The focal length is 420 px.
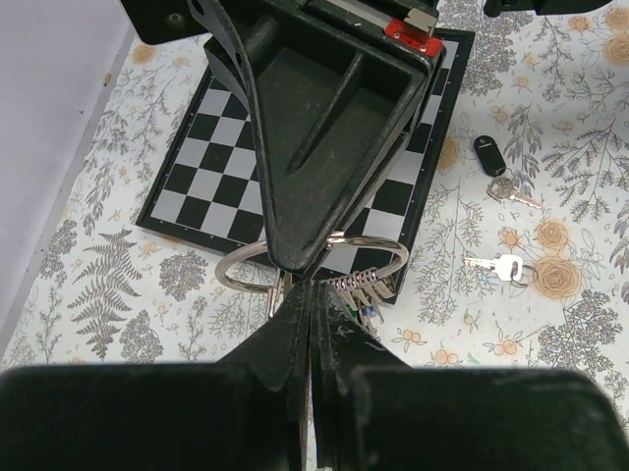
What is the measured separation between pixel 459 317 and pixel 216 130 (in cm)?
34.8

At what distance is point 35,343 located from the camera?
0.513m

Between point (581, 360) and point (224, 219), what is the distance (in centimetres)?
37.4

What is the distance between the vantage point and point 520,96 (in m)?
0.448

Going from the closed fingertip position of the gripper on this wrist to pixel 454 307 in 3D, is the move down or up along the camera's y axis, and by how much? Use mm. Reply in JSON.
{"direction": "down", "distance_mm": 49}

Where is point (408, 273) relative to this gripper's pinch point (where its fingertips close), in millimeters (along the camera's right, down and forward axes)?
(93, 18, 273)

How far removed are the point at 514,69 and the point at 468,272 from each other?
0.778 feet

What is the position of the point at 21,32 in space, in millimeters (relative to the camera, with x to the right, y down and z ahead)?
(-356, -246, 518)

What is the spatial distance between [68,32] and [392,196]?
1.633 feet

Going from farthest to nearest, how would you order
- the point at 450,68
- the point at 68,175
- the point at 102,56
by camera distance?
the point at 102,56, the point at 68,175, the point at 450,68

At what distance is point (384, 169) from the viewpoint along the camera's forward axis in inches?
6.72

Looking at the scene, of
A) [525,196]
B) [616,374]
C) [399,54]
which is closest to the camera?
[399,54]

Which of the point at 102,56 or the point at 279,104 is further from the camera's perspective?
the point at 102,56

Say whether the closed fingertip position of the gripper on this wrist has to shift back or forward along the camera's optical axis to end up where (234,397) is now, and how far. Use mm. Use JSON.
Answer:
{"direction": "back", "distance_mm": 114}

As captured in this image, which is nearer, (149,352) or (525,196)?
(525,196)

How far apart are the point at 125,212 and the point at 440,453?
0.568 m

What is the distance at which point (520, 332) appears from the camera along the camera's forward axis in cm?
37.8

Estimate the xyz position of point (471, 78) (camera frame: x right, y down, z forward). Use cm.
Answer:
(17.6, -17.6, 47.0)

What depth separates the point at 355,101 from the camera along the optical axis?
0.152 m

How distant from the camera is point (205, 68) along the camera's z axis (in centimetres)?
57.9

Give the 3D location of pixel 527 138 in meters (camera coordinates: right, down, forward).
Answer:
(0.221, -0.100, 0.432)

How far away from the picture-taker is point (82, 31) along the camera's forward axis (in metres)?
0.596

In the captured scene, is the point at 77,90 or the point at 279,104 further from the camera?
the point at 77,90

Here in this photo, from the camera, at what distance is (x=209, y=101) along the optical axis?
532 mm

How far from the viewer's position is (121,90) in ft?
1.996

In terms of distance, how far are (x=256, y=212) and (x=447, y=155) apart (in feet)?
0.708

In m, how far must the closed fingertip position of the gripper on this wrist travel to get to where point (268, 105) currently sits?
0.069
